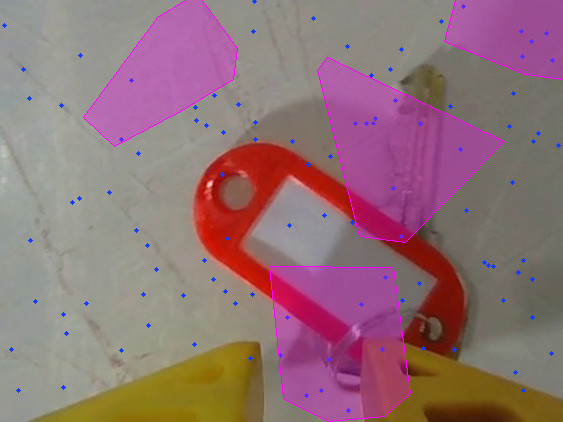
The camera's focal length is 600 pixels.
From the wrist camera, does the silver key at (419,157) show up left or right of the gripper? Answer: right
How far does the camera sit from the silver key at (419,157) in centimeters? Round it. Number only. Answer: 10
